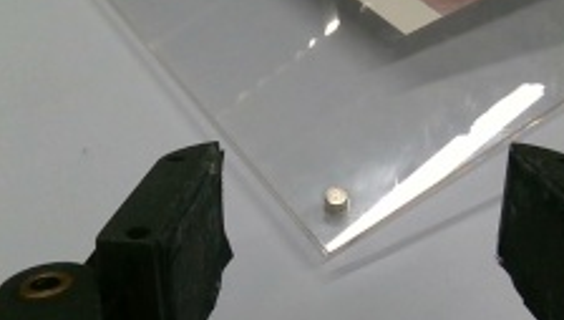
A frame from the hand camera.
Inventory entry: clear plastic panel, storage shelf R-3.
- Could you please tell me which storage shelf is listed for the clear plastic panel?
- Shelf R-3
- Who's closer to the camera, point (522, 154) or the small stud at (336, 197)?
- Point (522, 154).
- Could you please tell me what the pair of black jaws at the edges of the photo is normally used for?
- They are normally used for gripping and holding objects.
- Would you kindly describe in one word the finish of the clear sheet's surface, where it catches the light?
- Glossy
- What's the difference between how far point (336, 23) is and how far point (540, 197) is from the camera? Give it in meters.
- ~0.201 m.
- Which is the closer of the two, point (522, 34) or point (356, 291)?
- Point (356, 291).
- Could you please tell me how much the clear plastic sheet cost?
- The photo can't show its price.
